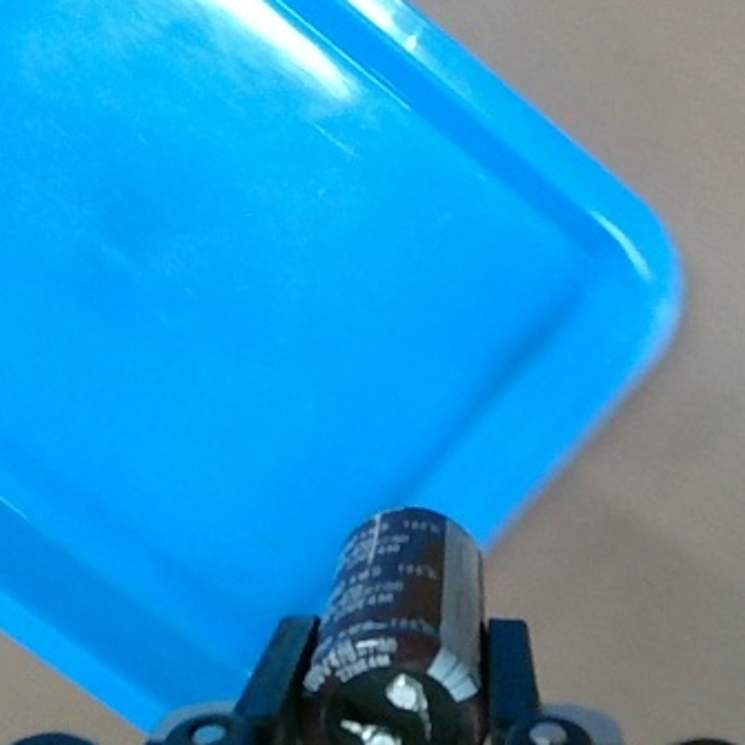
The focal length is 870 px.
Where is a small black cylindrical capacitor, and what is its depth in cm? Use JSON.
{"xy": [394, 697], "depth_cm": 13.6}
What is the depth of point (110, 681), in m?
0.32
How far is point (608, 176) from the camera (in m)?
0.27
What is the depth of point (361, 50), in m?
0.29
